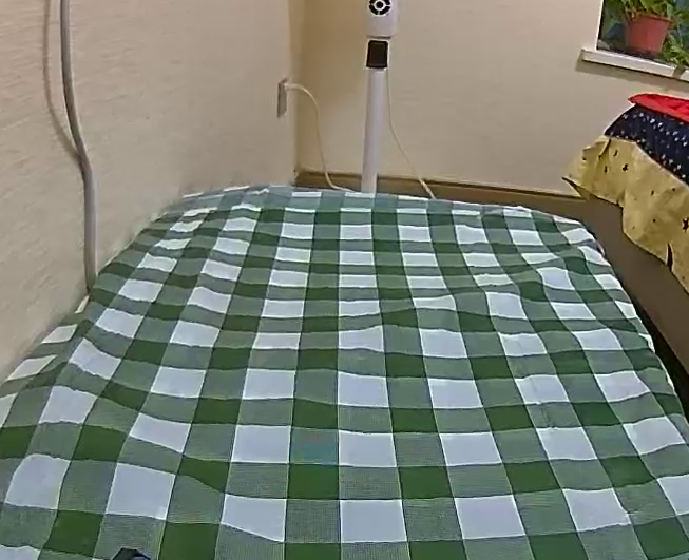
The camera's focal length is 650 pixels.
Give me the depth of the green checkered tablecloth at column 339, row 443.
approximately 36.8 cm
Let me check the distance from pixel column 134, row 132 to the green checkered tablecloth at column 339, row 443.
approximately 41.3 cm
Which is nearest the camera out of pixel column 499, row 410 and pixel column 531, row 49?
pixel column 499, row 410
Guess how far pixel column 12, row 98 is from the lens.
approximately 39.3 cm
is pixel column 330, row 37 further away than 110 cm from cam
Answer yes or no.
yes
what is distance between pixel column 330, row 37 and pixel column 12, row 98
approximately 136.4 cm
